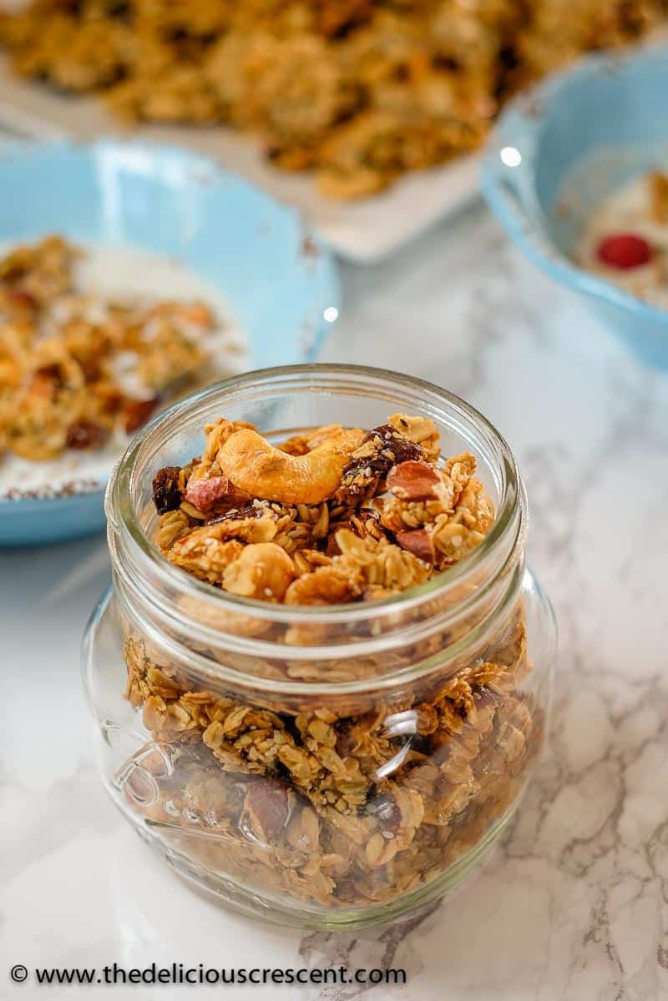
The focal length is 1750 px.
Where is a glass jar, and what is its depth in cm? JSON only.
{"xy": [320, 686], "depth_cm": 33.2}
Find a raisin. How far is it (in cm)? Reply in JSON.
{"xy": [378, 460], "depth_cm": 36.1}
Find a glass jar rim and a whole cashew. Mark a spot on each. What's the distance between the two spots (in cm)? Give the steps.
Glass jar rim: at (310, 612), depth: about 32.3 cm
Whole cashew: at (285, 466), depth: about 35.9 cm
Offset across the image: about 2.8 cm
Depth offset = 35.9 - 32.3 = 3.6 cm
Total distance = sqrt(offset across the image^2 + depth offset^2) = sqrt(2.8^2 + 3.6^2) = 4.6 cm
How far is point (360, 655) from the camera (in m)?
0.33
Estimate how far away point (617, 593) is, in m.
0.46
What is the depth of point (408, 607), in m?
0.33
